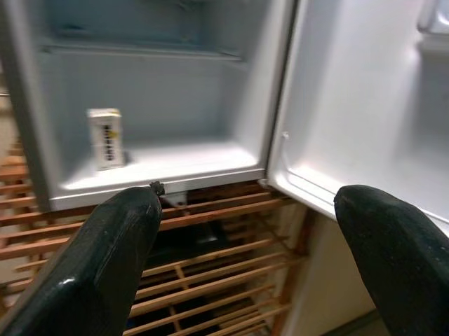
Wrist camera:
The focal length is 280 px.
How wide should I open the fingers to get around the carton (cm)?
4.5 centimetres.
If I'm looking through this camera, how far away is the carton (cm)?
44.6 centimetres.
